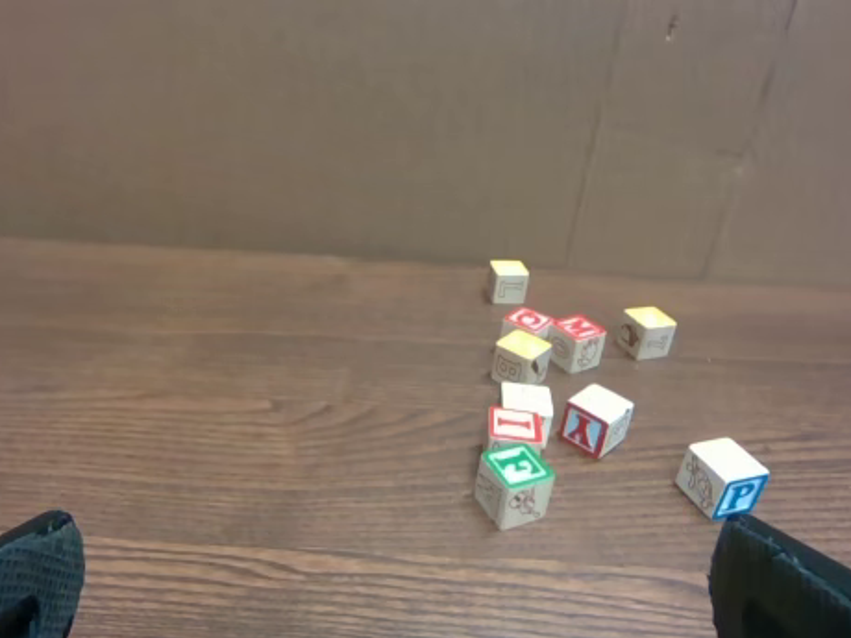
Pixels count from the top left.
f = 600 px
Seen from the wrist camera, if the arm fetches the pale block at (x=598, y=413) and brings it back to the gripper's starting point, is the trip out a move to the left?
no
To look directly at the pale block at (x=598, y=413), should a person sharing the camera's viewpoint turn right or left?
right
